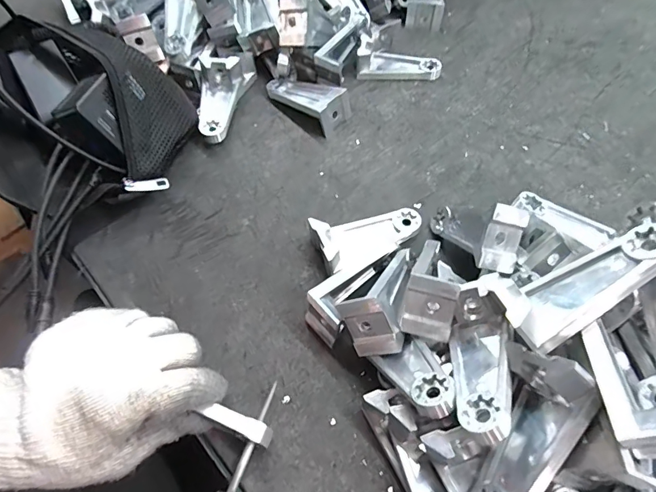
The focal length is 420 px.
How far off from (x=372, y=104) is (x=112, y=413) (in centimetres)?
38.3

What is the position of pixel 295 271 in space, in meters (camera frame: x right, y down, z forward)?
(-0.028, 0.022, 0.355)

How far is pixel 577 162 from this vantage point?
413 mm

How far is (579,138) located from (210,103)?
0.385 metres

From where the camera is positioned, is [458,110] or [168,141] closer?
[168,141]

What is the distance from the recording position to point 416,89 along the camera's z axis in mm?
477

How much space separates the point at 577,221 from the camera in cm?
33.1

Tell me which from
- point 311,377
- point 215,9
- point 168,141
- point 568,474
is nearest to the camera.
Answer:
point 568,474

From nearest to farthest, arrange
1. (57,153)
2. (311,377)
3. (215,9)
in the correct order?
(311,377) < (57,153) < (215,9)

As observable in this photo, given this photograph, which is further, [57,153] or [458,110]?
[458,110]

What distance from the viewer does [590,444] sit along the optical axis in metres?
0.213

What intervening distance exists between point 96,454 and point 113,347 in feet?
0.192

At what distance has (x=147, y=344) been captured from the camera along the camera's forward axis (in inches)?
10.19

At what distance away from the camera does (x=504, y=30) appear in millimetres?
528

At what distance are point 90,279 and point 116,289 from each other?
0.029m

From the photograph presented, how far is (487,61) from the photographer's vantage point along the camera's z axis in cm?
49.8

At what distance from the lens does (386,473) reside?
0.272 m

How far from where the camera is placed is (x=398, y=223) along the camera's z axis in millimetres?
368

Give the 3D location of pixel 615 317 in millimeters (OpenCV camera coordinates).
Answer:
(171, 42, 250)

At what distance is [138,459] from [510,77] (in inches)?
20.12

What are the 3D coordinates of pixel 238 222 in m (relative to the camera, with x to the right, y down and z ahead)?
(-0.081, -0.021, 0.380)

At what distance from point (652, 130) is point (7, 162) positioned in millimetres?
649
